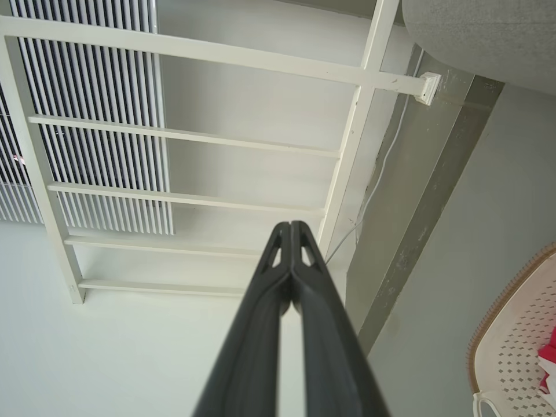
Prompt: If you measured straight from the spot at pixel <226, 59> to the spot at pixel <106, 285> with a ruler, what would you get? (in mm) Roughly is fine.
Response: 892

Prompt: From the camera, how far is the spot at pixel <106, 285>? (in mm) Roughly is fine.
Response: 1036

Prompt: How far into the scene is the spot at pixel <311, 106>, counting from the camera? (in mm) Roughly is fine.
Response: 951

Prompt: Compare the depth of the spot at pixel <408, 138> and the spot at pixel <226, 59>. Which is farther?
Response: spot at pixel <408, 138>

